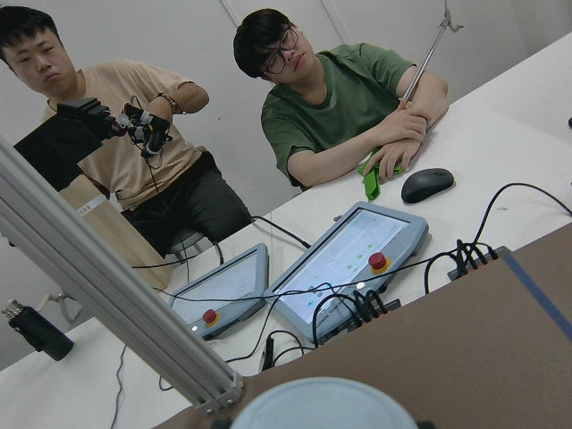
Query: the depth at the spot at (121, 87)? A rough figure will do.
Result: roughly 145 cm
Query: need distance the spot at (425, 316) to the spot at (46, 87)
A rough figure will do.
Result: roughly 136 cm
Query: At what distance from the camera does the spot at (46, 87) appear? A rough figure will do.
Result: roughly 132 cm
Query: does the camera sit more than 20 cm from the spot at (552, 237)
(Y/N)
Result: Y
